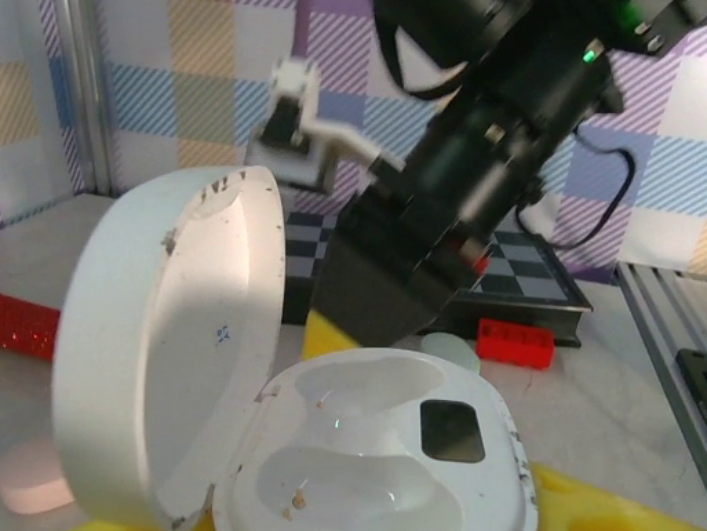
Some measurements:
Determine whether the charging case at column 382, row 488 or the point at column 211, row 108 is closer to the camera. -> charging case at column 382, row 488
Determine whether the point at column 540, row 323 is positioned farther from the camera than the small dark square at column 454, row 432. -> Yes
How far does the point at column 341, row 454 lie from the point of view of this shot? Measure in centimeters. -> 6.8
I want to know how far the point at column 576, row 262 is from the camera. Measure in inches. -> 27.7
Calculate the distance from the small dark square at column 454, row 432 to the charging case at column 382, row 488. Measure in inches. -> 0.6
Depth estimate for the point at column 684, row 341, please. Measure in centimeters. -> 51.9
